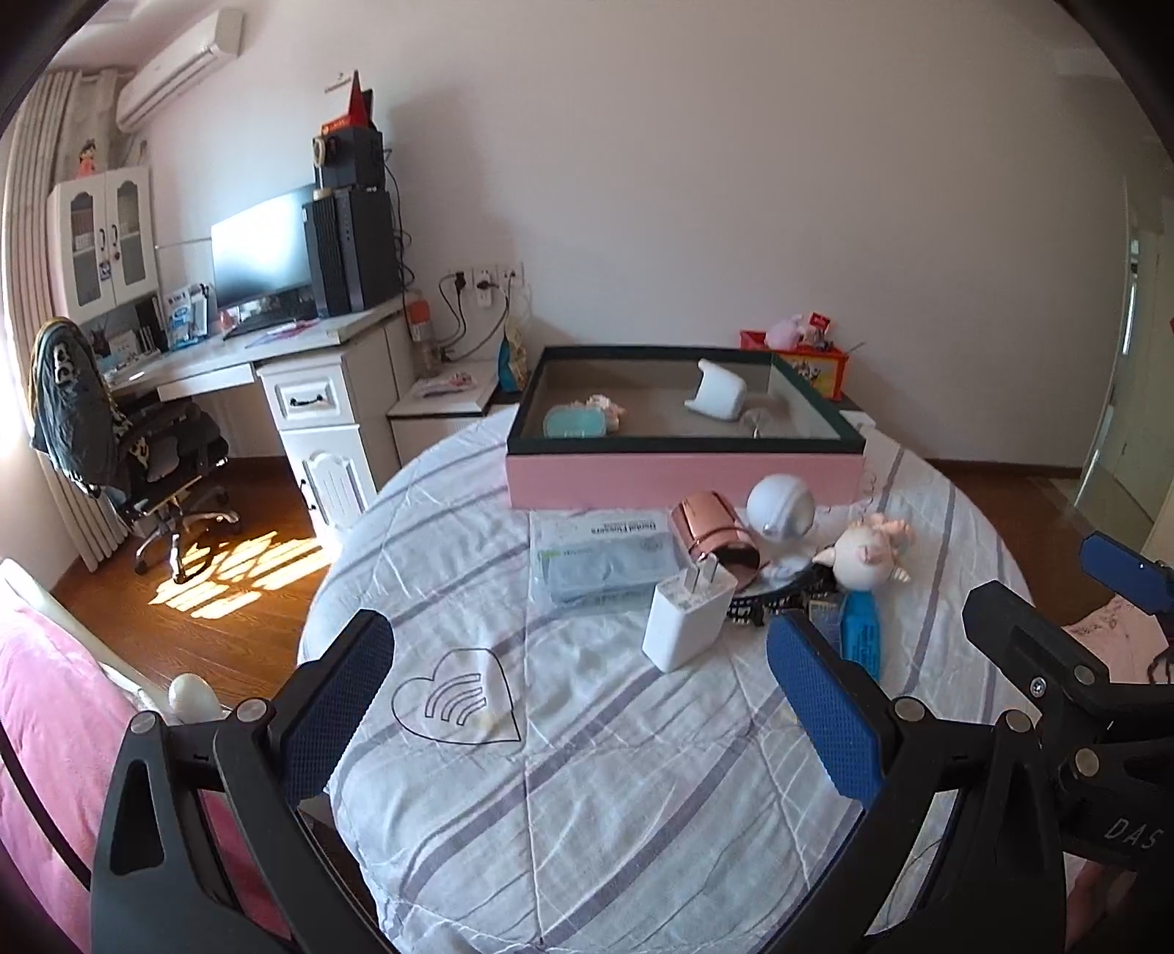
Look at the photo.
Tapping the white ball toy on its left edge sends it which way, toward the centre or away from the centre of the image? away from the centre
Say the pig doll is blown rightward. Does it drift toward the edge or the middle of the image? the edge
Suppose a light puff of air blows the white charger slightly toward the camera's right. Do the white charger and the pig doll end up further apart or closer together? closer together
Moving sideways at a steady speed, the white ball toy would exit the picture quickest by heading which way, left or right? right
